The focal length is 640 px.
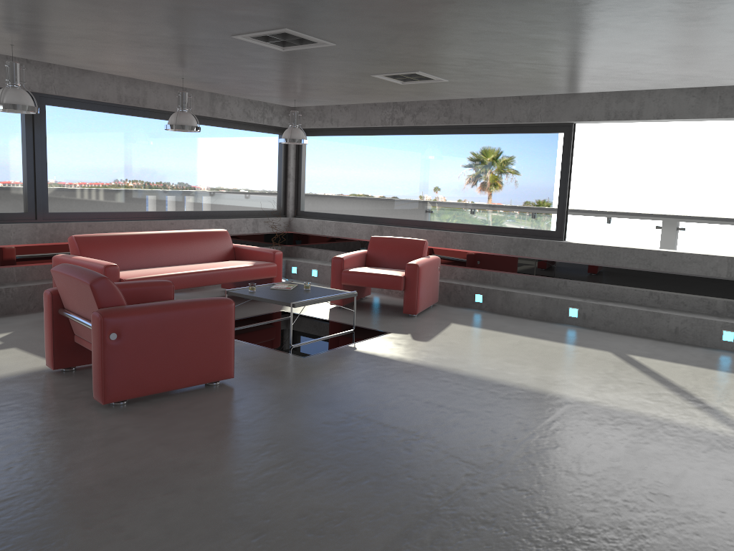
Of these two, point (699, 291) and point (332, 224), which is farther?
point (332, 224)

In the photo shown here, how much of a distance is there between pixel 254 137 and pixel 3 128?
3.83 meters

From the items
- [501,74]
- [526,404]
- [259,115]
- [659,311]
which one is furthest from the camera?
[259,115]

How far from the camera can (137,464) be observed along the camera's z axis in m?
3.50

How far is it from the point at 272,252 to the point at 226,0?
15.6ft

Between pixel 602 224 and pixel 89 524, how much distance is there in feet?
29.8

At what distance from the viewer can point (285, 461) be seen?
362 centimetres

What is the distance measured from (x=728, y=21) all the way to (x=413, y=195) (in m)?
5.96

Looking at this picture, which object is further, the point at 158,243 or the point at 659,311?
the point at 158,243

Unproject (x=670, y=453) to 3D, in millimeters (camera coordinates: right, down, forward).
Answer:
(1897, 1109, 3972)

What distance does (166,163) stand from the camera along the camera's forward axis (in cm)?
892

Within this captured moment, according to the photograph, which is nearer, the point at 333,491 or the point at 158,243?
the point at 333,491

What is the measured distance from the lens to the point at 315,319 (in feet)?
24.3

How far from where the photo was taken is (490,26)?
4192mm

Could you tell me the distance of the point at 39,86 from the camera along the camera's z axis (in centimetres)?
726

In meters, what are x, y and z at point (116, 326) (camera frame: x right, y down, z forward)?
(-1.67, 0.34, 4.24)

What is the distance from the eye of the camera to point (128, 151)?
8.42 metres

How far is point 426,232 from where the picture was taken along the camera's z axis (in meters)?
9.27

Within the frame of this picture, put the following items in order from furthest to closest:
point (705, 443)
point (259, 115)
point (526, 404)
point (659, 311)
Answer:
point (259, 115) > point (659, 311) > point (526, 404) > point (705, 443)

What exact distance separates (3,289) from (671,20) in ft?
22.2

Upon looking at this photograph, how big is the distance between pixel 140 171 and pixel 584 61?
594cm

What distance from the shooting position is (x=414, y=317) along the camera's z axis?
25.5ft

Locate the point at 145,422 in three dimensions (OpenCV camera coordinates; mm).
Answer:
(-1423, 948, 4091)
